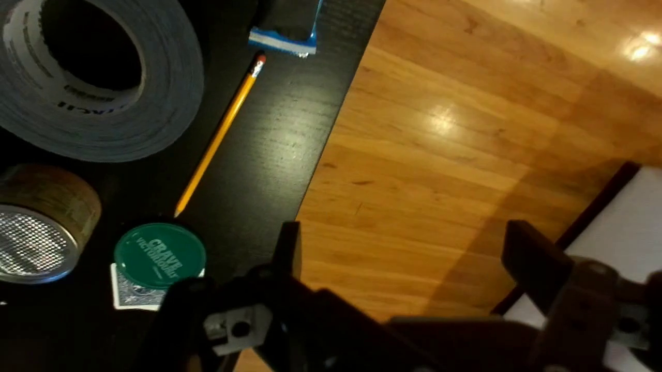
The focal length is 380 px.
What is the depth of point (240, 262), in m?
0.432
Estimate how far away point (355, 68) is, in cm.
32.4
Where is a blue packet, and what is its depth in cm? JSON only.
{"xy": [283, 41], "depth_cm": 28.8}
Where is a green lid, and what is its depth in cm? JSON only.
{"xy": [160, 256], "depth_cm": 39.0}
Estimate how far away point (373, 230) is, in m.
1.459
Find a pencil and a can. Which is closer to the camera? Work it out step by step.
Pencil: at (220, 137), depth ≈ 33.7 cm
Can: at (51, 206), depth ≈ 29.4 cm
Depths: 29.4 < 33.7
Closer to the camera: can
